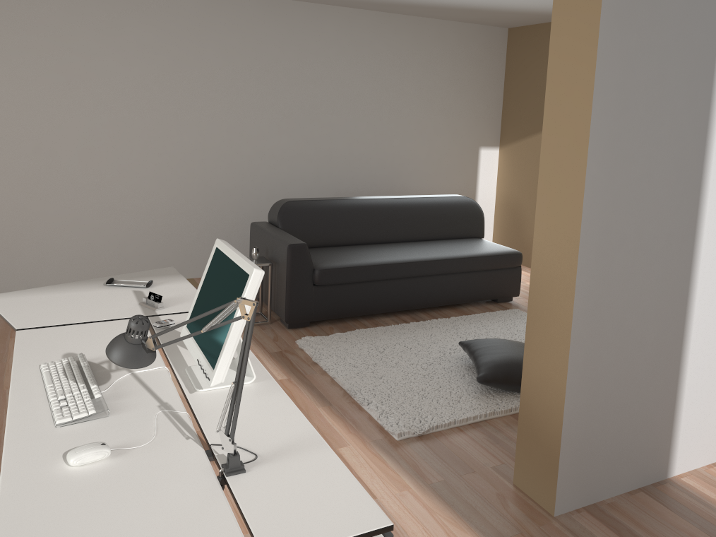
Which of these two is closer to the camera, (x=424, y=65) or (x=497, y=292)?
(x=497, y=292)

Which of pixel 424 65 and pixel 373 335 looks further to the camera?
pixel 424 65

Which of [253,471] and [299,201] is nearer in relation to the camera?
[253,471]

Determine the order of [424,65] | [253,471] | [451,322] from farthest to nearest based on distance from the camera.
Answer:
[424,65] > [451,322] > [253,471]

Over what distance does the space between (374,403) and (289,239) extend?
1553 millimetres

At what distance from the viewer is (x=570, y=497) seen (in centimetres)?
272

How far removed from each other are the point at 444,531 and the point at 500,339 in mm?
1677

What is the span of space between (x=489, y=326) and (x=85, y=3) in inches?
163

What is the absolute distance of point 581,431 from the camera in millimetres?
2663

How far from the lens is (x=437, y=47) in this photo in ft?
21.1

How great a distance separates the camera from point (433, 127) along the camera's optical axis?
6640 millimetres

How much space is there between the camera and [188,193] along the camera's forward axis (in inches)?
222

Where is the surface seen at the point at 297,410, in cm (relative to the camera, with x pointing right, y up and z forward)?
(-19, -43, 198)

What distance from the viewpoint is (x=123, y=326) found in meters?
2.60

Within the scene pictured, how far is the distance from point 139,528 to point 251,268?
762 millimetres

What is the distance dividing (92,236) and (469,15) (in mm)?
4146

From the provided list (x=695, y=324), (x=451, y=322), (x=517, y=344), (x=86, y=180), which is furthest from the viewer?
(x=86, y=180)

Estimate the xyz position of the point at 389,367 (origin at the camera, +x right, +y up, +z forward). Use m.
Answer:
(0.20, -0.61, 4.00)

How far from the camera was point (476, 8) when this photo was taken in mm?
5625

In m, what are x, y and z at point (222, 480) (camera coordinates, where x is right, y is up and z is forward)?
(-0.34, -0.53, 1.65)

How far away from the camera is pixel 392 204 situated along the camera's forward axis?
5583 mm

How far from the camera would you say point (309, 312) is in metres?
4.66

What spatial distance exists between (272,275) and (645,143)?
2.90m
